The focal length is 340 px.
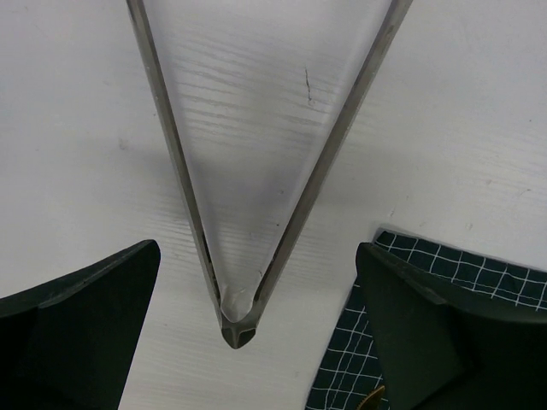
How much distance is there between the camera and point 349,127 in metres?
0.187

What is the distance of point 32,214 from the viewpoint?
19.8 centimetres

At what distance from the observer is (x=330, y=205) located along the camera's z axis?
201mm

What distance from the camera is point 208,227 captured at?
7.97 inches

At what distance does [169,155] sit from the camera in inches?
7.45

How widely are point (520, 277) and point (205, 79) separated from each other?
231mm

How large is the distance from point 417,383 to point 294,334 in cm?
14.4

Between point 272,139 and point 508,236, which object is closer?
point 272,139

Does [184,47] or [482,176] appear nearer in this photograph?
[184,47]

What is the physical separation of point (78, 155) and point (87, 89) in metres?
0.037

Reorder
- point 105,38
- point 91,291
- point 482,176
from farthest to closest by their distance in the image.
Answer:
point 482,176 → point 105,38 → point 91,291

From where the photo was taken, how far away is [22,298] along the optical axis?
0.084m

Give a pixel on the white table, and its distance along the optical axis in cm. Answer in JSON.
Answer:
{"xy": [68, 127], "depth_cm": 18.4}

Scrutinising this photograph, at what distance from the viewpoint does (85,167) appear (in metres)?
0.190

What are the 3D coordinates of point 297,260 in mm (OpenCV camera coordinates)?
(17, 32, 210)

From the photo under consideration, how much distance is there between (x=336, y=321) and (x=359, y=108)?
13.7 cm

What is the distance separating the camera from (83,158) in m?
0.189

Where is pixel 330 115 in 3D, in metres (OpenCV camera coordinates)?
(0.033, -0.053, 0.185)
